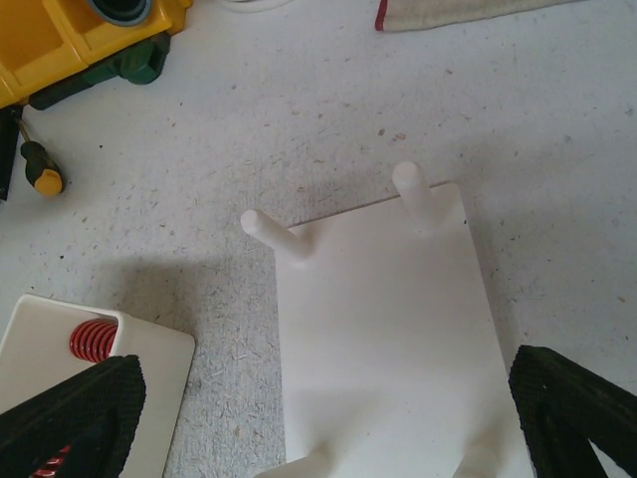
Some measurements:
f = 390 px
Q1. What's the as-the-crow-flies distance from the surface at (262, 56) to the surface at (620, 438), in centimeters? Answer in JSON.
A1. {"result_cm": 36}

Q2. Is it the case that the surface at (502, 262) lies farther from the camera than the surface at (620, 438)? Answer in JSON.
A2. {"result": true}

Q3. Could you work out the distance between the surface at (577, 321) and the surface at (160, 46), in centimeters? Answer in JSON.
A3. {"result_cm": 43}

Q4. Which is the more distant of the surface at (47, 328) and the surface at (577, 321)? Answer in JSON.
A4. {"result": "surface at (47, 328)"}

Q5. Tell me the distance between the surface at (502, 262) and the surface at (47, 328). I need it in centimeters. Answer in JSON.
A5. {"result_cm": 30}

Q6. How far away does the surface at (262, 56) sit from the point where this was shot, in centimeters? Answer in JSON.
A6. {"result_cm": 35}

